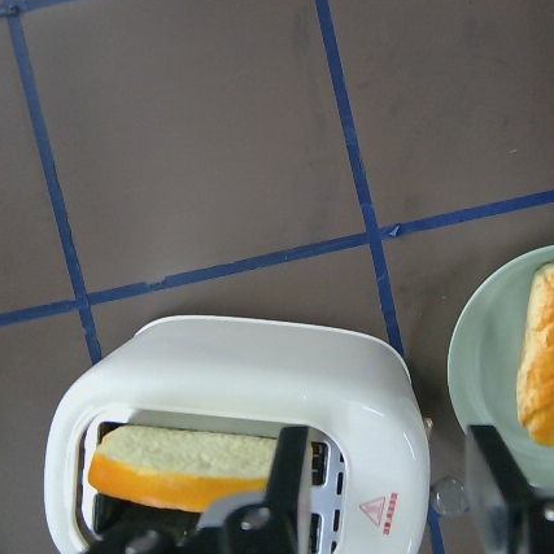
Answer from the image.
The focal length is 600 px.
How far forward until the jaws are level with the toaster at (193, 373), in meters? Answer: 0.190 m
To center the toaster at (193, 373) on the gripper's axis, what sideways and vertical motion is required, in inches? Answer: Left 3.9 in, then down 1.4 in
